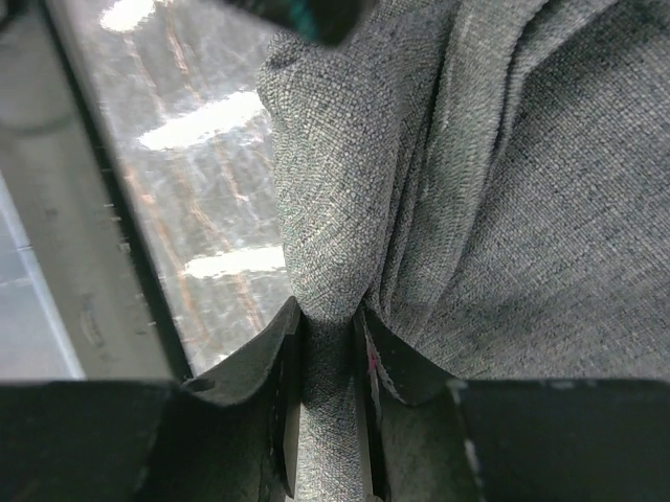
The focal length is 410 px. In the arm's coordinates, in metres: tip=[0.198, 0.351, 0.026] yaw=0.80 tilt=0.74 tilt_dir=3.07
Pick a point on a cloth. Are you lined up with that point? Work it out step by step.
Cloth: pixel (473, 154)
Spot straight below the gripper: (351, 290)
Error right in the image ≈ 0.044 m
Error up in the image ≈ 0.057 m
Image right, in the arm's axes = (cos(yaw), sin(yaw)) = (cos(0.80), sin(0.80)) = (0.697, 0.717)
Image up, in the arm's axes = (-sin(yaw), cos(yaw)) = (-0.717, 0.697)
Move = error right × image right + error up × image up = 0.044 × (0.697, 0.717) + 0.057 × (-0.717, 0.697) = (-0.010, 0.071) m
New position = tip + move = (0.198, 0.351) + (-0.010, 0.071) = (0.188, 0.422) m
Distance to move = √((-0.010)² + 0.071²) = 0.072 m
Lined up (within 0.02 m)? 0.072 ≥ 0.02, so no
